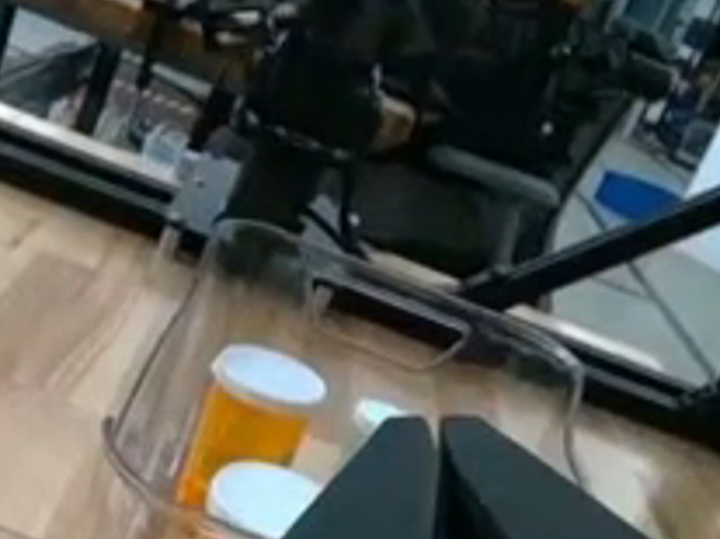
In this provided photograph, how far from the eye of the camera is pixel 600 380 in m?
0.795

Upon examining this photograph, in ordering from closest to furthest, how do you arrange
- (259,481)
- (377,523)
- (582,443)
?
(377,523), (259,481), (582,443)

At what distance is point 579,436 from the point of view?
723mm

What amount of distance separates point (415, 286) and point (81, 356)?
0.265 metres

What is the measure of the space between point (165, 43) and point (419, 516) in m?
1.675

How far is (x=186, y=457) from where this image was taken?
468 millimetres

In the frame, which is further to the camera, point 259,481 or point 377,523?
point 259,481

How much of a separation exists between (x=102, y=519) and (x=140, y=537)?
0.017 meters

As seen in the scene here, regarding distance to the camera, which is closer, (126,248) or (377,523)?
(377,523)

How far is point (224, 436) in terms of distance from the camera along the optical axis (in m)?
0.440

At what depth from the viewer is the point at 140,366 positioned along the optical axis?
569 mm

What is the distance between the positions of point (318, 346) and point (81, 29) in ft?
3.832

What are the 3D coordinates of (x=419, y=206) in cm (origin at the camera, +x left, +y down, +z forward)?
(-4.0, -4.2, 76.9)

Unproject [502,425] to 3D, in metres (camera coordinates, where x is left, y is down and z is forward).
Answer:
(-0.087, 0.096, 0.692)

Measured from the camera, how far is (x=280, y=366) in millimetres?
458

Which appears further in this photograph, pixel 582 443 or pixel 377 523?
pixel 582 443

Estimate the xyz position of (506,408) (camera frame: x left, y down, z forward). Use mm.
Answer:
(-92, 88, 717)

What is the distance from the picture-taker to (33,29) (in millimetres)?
1938

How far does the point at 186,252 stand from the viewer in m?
0.744

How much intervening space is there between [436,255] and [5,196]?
11.43 inches

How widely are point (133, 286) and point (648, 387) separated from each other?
1.250ft

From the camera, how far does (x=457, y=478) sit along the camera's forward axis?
0.090 metres

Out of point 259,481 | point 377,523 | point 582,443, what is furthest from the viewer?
point 582,443
